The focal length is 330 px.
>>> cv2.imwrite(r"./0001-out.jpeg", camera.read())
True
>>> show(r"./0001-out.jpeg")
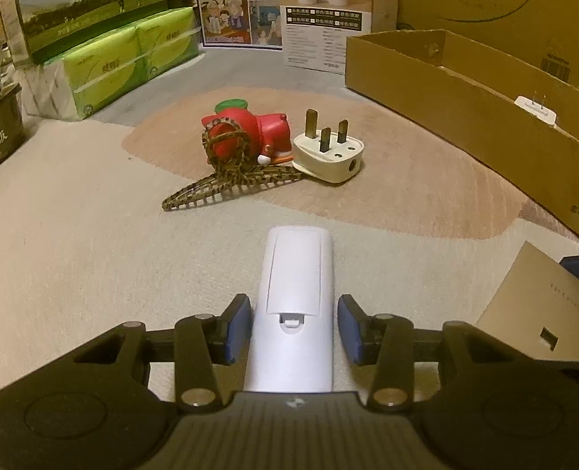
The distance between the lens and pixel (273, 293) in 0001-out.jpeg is 15 centimetres.
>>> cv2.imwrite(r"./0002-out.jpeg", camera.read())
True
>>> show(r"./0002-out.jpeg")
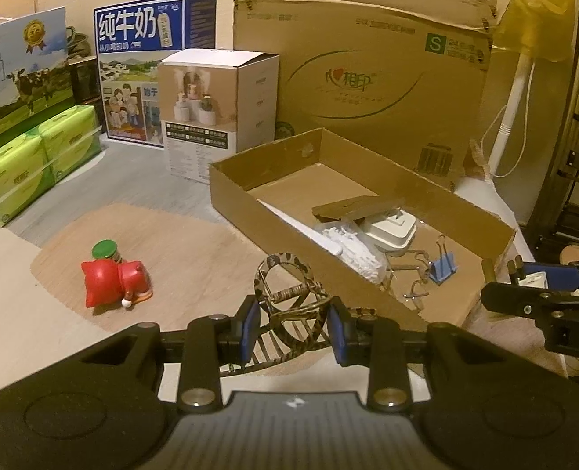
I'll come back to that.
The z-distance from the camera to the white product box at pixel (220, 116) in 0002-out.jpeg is 40 centimetres.
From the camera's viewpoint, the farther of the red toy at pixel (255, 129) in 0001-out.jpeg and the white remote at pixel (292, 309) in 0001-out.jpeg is the red toy.
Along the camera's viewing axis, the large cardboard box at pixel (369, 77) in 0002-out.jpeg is 44 centimetres out.
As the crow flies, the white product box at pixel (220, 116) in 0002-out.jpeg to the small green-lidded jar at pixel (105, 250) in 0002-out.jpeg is 22 centimetres.
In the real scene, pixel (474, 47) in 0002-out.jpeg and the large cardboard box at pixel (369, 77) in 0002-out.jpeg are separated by 17 centimetres, point to point.
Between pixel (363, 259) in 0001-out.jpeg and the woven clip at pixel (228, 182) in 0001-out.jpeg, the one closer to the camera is pixel (363, 259) in 0001-out.jpeg.
